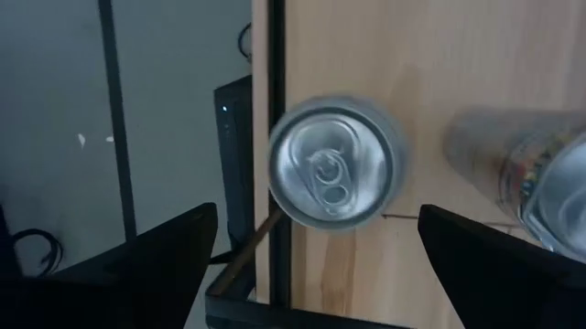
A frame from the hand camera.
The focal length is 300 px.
Going by depth from the camera, is the spot at pixel column 252, row 281 the nearer one relative to the spot at pixel column 216, row 26? Return a boolean. true
Going by depth from the camera, is the can at column 331, row 162 the nearer one relative to the spot at pixel column 152, row 20? Return a boolean. true
Going by depth from the camera, is the spot at pixel column 547, row 59 the nearer one relative to the spot at pixel column 82, row 161? Return a boolean. true
Going by depth from the camera, is the spot at pixel column 507, row 281 the nearer one relative to the spot at pixel column 389, row 310? Return a boolean. true
Distance of the spot at pixel column 152, row 20 relative to the can at column 331, row 162 in cm? Use a full sentence. The can at column 331, row 162 and the spot at pixel column 152, row 20 sit about 132 cm from each other.
